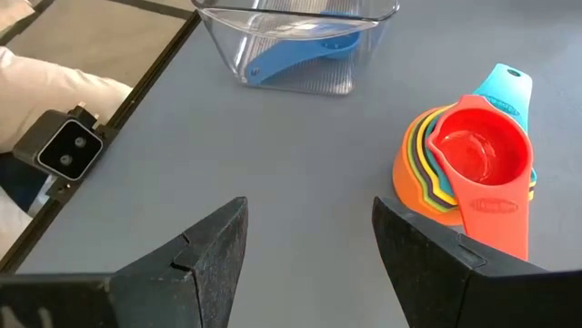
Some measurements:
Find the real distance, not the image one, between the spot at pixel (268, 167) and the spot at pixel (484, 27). 29.1 centimetres.
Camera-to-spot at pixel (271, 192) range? 25.5 centimetres.
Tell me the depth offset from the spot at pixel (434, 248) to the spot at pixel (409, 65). 24.0 centimetres.
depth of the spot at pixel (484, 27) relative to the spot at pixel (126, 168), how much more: 6.0 centimetres.
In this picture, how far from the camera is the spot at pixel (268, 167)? 26.6 centimetres.
